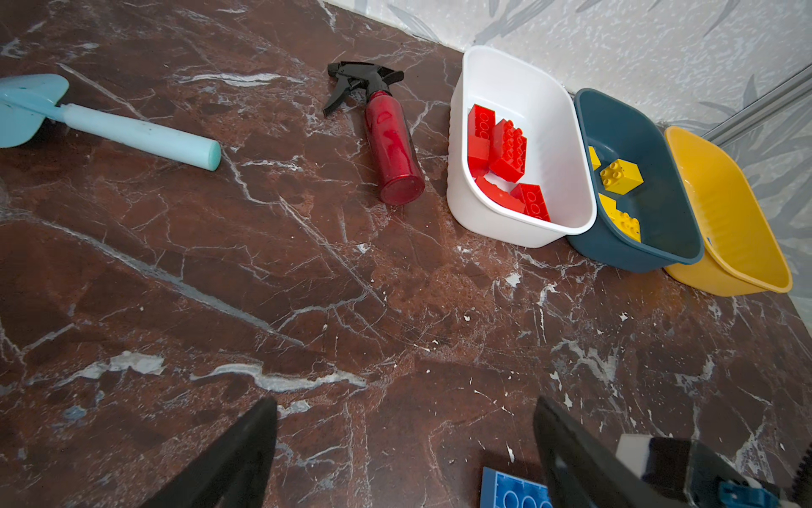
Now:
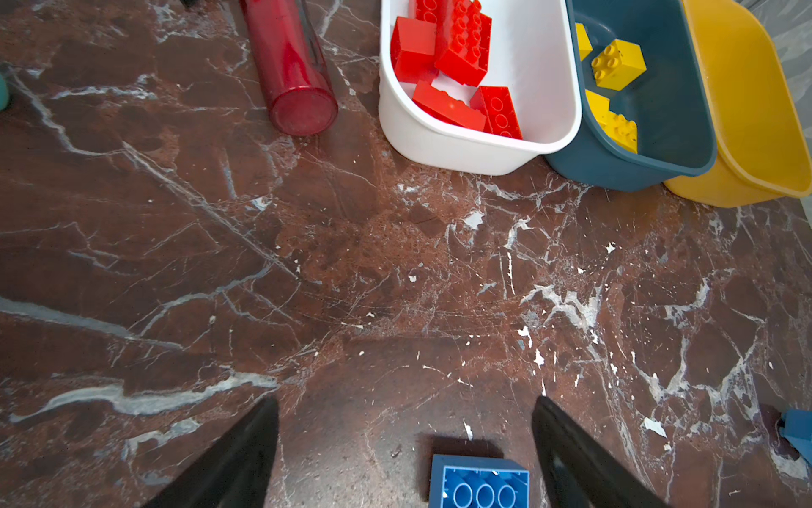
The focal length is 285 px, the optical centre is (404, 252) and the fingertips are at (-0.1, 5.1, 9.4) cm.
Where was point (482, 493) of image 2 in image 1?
[526, 503]
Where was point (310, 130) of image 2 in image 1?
[401, 201]
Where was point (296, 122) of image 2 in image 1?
[396, 196]
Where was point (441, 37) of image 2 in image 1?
[493, 149]
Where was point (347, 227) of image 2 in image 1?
[420, 272]
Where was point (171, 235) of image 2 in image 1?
[303, 262]
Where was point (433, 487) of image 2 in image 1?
[484, 492]
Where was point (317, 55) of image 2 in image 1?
[413, 154]
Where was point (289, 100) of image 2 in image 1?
[398, 182]
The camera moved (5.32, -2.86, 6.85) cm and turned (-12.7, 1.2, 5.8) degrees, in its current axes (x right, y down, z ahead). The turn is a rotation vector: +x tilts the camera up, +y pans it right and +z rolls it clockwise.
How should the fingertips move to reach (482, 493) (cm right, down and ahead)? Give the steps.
Same point in image 1: (526, 503)
Lens distortion: small
With the camera's turn undone = (526, 503) rotated by (12.7, -1.2, -5.8) degrees = (521, 396)
Shift in y = 396 - 493 = -97 px
Pixels from centre = 396 - 252 = 144 px
Depth = (focal length * move down - pixels from centre * move ahead) / shift = (285 * (-2.86) - 144 * 6.85) / (-97) = (-815.1 - 986.4) / (-97) = -1801.5 / (-97) = 18.6 cm
Right of the camera ~ 5.1 cm
Down from the camera ~ 14.7 cm
Offset = (right, down, depth) - fingertips = (5.1, 14.7, 18.6) - (-0.1, 5.1, 9.4) = (5.2, 9.6, 9.2) cm
If I closed now, would that point be between the fingertips? no
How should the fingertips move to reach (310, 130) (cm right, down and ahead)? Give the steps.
Same point in image 1: (401, 201)
Lens distortion: small
With the camera's turn undone = (401, 201) rotated by (12.7, -1.2, -5.8) degrees = (386, 133)
Shift in x = 386 - 310 = 76 px
Pixels from centre = 386 - 404 = -18 px
Depth = (focal length * move right - pixels from centre * move ahead) / shift = (285 * 5.32 - (-18) * 6.85) / 76 = (1516.2 - (-123.3)) / 76 = 1639.5 / 76 = 21.6 cm
Right of the camera ~ -7.1 cm
Down from the camera ~ -8.7 cm
Offset = (right, down, depth) - fingertips = (-7.1, -8.7, 21.6) - (-0.1, 5.1, 9.4) = (-7.0, -13.8, 12.2) cm
If I closed now, would that point be between the fingertips? no
